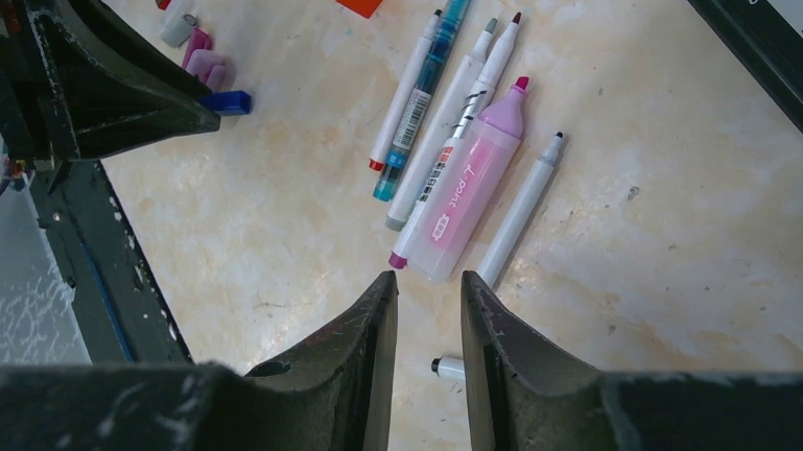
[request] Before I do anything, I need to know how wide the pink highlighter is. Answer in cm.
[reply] About 2.5 cm, judging by the image.
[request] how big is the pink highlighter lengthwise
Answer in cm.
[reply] Somewhere around 10.0 cm.
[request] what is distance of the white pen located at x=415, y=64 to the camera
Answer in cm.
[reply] The depth is 22.6 cm.
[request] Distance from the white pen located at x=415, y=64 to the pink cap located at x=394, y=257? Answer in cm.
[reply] About 9.8 cm.
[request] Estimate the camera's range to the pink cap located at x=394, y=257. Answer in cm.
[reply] It's about 23.0 cm away.
